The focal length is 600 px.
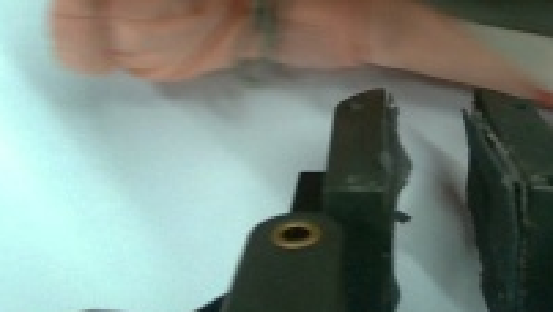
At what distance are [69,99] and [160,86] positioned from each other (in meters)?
0.023

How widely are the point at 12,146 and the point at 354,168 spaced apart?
10.5 cm

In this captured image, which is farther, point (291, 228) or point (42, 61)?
point (42, 61)

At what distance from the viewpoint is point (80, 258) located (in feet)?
0.448

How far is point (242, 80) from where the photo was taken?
0.145 m

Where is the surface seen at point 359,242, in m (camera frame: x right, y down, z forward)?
(0.011, 0.011, 0.074)

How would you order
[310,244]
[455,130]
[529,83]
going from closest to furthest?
[310,244], [529,83], [455,130]

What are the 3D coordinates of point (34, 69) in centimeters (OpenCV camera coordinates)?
(-6.0, -2.2, 16.2)

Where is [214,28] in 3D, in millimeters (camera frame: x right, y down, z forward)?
(-11, -25, 117)

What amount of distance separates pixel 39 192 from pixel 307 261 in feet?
0.322

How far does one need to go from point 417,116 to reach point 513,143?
54 mm

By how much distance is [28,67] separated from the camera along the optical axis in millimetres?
163

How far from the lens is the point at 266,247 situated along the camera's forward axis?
0.223 ft

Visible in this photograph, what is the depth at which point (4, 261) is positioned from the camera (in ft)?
0.463

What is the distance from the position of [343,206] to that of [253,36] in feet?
0.182

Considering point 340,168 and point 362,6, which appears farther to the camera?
point 362,6

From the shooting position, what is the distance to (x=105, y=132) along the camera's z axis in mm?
149

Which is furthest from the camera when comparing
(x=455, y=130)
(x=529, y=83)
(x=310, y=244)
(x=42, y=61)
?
(x=42, y=61)

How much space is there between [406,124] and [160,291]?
6.2 centimetres

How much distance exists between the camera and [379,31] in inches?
4.46

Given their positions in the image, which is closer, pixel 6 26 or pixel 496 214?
pixel 496 214

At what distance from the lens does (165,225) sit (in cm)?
13.5

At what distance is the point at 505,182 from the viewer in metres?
0.072
